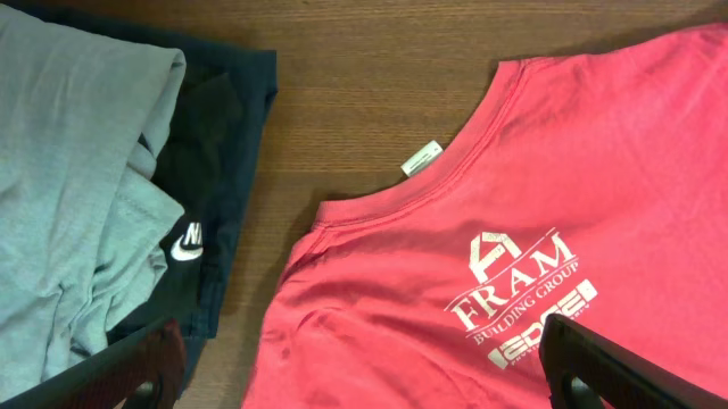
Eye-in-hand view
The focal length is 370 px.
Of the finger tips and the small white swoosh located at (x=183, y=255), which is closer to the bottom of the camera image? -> The finger tips.
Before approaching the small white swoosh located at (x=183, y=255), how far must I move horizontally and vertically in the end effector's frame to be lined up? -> Left: 0.115 m and down: 0.060 m.
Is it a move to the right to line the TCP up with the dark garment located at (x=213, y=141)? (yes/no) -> No.
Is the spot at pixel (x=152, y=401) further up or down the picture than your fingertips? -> Down.
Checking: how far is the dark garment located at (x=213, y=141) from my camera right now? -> About 0.235 m.
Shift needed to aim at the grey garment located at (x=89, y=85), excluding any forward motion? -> Left: 0.147 m and up: 0.043 m.
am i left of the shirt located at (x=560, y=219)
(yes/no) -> Yes.
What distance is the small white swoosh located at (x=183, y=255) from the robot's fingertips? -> About 0.181 m.
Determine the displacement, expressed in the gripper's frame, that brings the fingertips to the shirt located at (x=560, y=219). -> Right: 0.150 m, down: 0.061 m and forward: 0.176 m.
